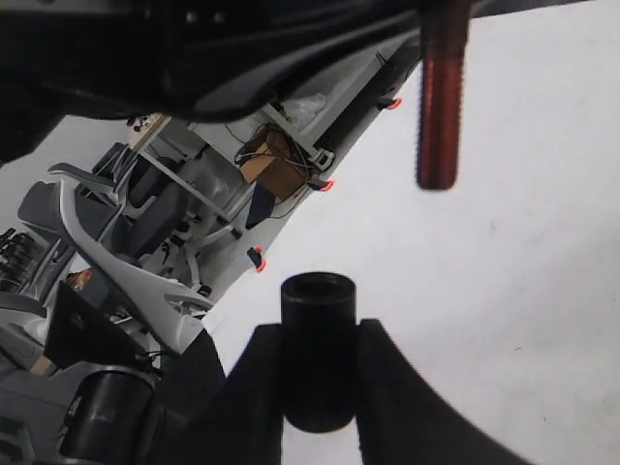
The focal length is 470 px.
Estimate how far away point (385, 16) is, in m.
0.105
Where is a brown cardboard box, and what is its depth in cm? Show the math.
Location: (276, 174)
Opposite edges: (256, 143), (287, 197)
Span in the image = √((287 − 256)² + (197 − 143)²) = 62 px
True span ≈ 39.0 cm
Distance = focal length × true span / span in the image = 470 × 39.0 / 62 = 295.6 cm
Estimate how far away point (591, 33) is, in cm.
48.2
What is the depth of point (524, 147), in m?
0.443
